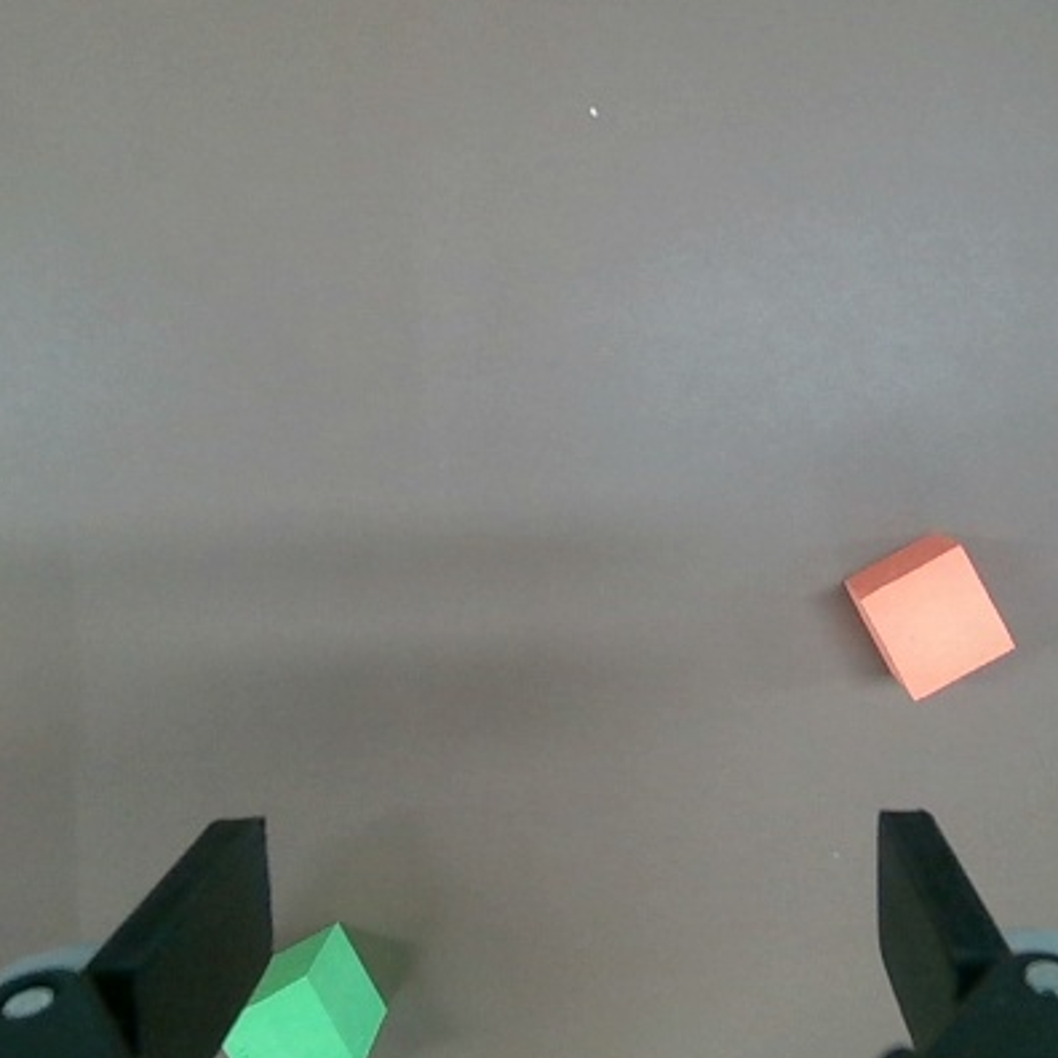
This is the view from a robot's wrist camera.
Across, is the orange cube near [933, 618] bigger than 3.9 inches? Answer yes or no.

no

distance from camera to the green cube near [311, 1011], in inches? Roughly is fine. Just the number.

22

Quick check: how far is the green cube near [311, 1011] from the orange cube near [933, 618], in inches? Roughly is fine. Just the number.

15

